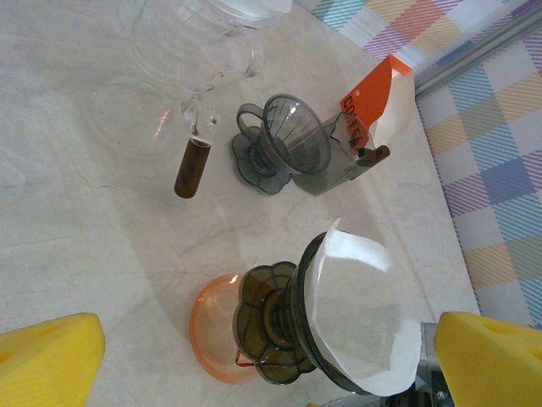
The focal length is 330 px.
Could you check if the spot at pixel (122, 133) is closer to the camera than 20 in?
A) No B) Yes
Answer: B
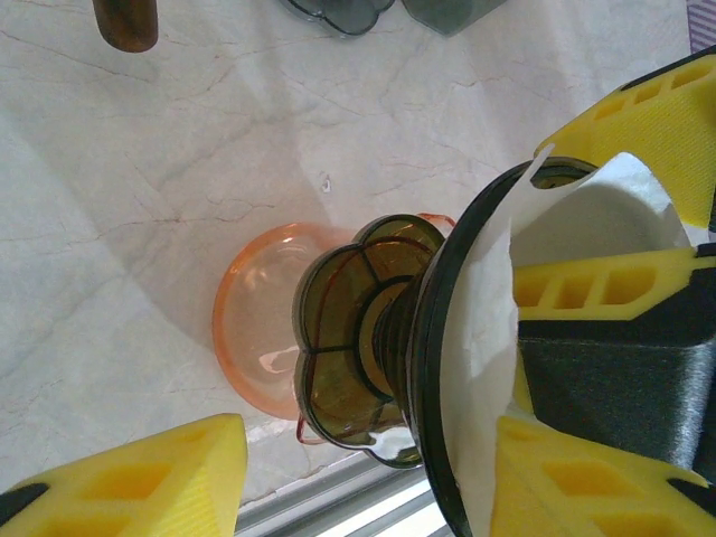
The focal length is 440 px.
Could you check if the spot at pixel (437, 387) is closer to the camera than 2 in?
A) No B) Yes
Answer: A
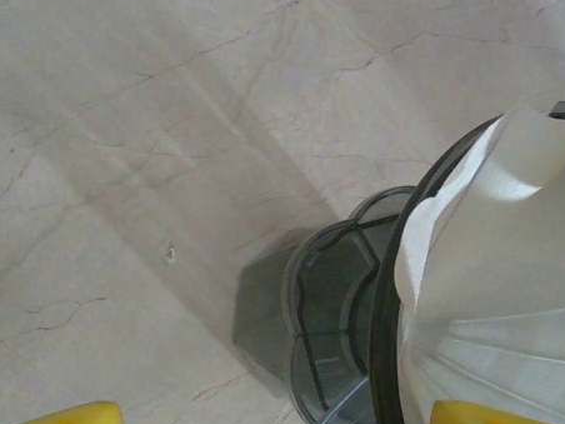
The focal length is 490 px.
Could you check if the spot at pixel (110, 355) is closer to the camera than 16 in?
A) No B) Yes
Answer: B
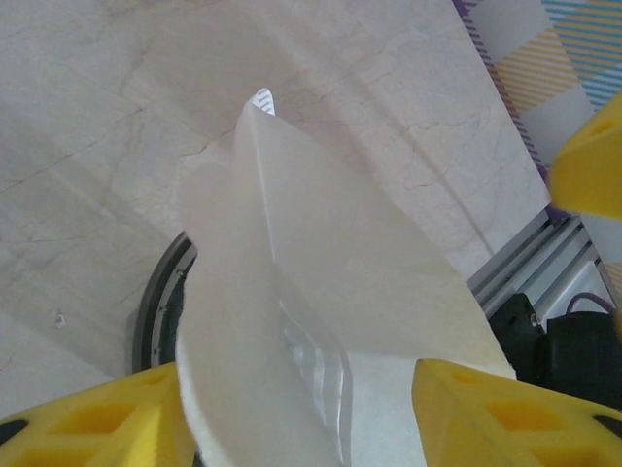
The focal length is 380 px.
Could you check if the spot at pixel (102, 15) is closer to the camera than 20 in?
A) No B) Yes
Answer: B
